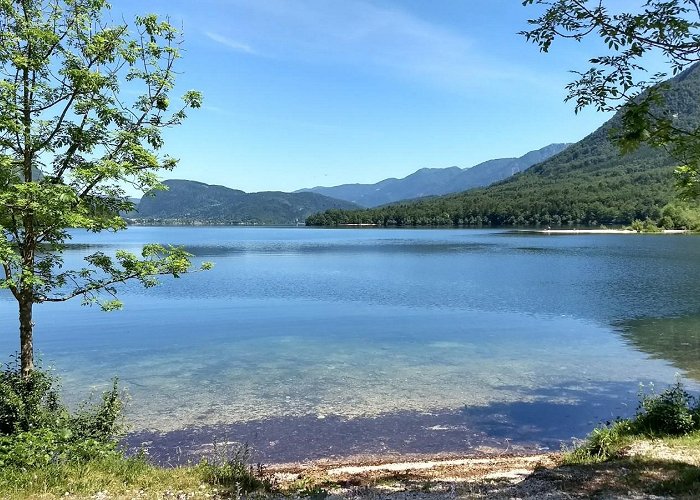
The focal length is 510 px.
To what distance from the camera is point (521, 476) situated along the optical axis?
1088 cm

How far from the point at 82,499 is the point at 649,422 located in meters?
13.4

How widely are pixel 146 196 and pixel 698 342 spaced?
98.0ft

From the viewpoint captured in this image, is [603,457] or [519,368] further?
[519,368]

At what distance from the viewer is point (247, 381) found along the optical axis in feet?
74.3

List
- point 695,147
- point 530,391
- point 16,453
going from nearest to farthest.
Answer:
point 695,147
point 16,453
point 530,391

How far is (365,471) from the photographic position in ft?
41.8

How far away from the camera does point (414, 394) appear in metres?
20.3

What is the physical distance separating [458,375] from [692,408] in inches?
387

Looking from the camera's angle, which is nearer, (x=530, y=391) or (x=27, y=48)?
(x=27, y=48)

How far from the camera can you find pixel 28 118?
34.0ft

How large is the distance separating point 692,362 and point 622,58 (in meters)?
21.9

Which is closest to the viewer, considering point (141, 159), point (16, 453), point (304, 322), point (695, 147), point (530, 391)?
point (695, 147)

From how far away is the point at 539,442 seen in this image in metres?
15.9

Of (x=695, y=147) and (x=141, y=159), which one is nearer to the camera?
(x=695, y=147)

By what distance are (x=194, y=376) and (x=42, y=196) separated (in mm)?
15807

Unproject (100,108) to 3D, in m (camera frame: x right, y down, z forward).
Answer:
(-5.20, -2.95, 10.64)

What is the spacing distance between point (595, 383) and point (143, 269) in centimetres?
1891

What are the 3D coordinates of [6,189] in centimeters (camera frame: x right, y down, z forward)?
(-663, -117, 986)

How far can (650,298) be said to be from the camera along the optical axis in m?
44.1

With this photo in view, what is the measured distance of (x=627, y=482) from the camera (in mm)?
9055

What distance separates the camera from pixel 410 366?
2469 centimetres

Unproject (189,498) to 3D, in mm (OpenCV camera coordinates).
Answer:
(-2790, 4320, 8883)
